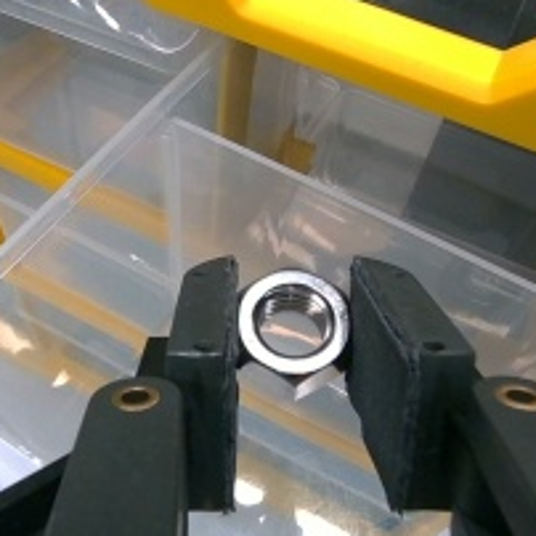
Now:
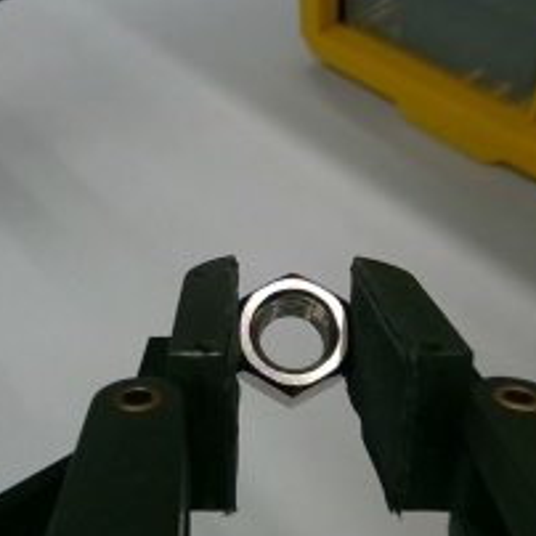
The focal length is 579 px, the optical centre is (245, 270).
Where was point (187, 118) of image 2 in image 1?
out of view
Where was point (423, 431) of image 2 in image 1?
on the gripper
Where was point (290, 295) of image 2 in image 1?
moved
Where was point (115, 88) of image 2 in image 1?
out of view
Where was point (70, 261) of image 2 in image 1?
out of view
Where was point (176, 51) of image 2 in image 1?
out of view
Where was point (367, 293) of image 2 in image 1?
on the gripper
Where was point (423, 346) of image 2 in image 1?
on the gripper
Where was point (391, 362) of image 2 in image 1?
on the gripper
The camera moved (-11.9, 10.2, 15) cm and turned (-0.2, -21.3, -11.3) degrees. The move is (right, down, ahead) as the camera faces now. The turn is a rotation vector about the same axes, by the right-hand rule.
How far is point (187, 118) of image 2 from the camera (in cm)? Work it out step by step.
Match in image 1: out of view, so can't triangulate
Estimated depth ≈ 31.7 cm
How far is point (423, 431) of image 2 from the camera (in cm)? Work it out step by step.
Match in image 1: it moves with the camera, so can't triangulate
Estimated depth ≈ 7.1 cm
